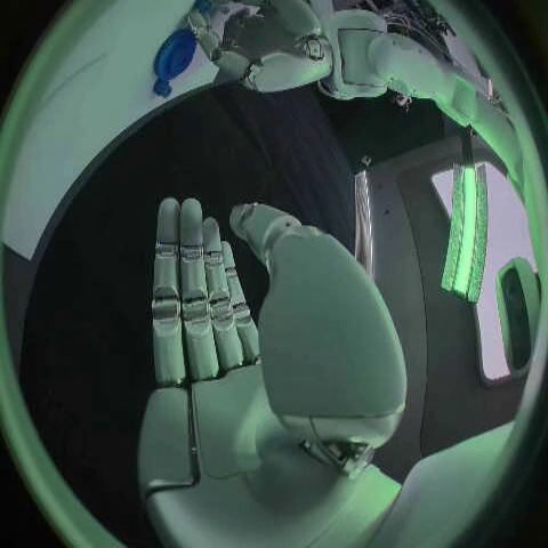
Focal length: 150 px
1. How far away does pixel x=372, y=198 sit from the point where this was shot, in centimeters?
212.3 cm
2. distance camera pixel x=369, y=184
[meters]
2.245 m
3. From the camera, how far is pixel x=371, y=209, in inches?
82.4 in
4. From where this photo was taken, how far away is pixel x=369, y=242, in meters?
1.964 m
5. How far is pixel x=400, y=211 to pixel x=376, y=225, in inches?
16.1 in
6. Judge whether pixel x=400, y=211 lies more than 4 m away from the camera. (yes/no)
No
